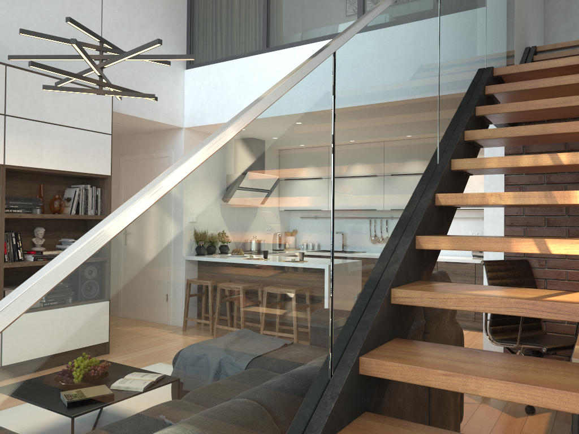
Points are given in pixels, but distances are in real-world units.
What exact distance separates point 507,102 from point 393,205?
179 centimetres

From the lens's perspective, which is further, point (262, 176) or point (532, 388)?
point (532, 388)

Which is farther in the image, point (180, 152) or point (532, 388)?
point (180, 152)

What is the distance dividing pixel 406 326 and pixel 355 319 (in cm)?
35

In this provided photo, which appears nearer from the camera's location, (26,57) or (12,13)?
(26,57)

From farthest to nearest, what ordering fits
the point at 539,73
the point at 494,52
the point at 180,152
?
the point at 180,152 > the point at 494,52 > the point at 539,73

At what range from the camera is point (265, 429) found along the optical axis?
1.15 meters

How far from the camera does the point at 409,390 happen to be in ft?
7.24

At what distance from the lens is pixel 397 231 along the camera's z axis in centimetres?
186

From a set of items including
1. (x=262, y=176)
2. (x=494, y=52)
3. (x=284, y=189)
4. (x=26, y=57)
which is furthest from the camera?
(x=494, y=52)

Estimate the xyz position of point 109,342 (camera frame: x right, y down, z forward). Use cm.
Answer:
(-28, 20, 79)

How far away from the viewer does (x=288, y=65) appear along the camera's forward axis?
5269mm

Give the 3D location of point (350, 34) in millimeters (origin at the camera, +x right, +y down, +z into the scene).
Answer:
(182, -547, 1503)

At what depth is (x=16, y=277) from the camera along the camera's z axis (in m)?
4.33

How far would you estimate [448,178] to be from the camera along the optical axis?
7.55 feet

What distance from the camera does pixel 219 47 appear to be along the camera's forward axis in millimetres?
5839

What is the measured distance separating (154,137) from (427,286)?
5210 millimetres

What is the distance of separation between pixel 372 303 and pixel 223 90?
4.57m

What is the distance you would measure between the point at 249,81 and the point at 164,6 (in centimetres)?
138

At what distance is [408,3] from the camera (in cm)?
196

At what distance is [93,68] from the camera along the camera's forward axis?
271 centimetres

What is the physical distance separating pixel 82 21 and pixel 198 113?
156cm

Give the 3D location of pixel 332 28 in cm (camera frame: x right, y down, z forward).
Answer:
(43, -190, 505)
